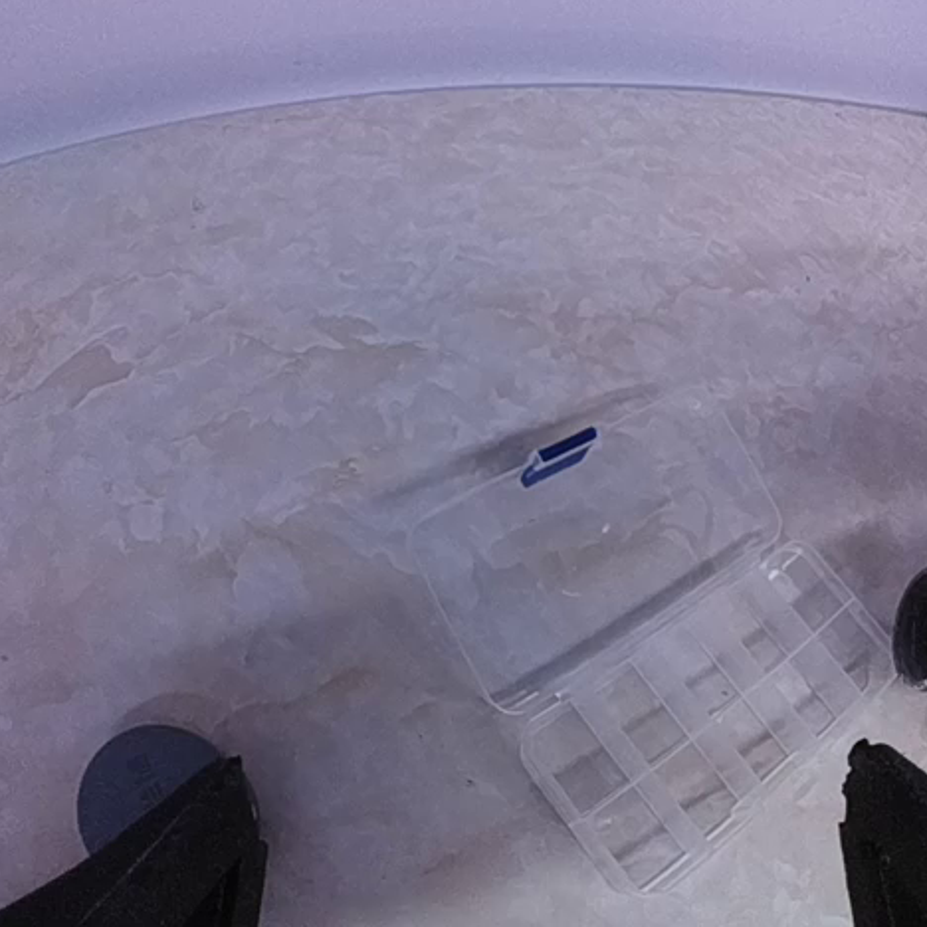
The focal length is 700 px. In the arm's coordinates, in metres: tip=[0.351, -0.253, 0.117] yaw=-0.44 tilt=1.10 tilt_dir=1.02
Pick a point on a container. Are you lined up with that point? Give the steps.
Container: pixel (678, 658)
Going straight down, the gripper lands at: (470, 847)
Gap right in the picture ≈ 0.068 m
Gap up in the picture ≈ 0.063 m
Picture right, in the arm's axes = (cos(yaw), sin(yaw)) = (cos(-0.44), sin(-0.44)) = (0.905, -0.426)
Picture up, in the arm's axes = (-sin(yaw), cos(yaw)) = (0.426, 0.905)
Move = gap right × picture right + gap up × picture up = 0.068 × (0.905, -0.426) + 0.063 × (0.426, 0.905) = (0.088, 0.028) m
New position = tip + move = (0.351, -0.253) + (0.088, 0.028) = (0.439, -0.225) m
Length of the move = √(0.088² + 0.028²) = 0.092 m
Lined up (within 0.02 m)? 0.092 ≥ 0.02, so no
